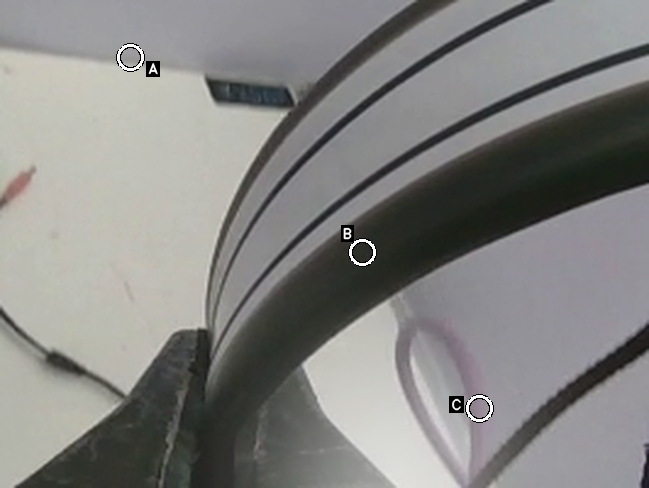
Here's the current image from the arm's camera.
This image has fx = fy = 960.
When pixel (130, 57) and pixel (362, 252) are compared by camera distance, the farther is pixel (130, 57).
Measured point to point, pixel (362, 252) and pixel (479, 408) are 852 mm apart.
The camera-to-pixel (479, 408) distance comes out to 918 mm.
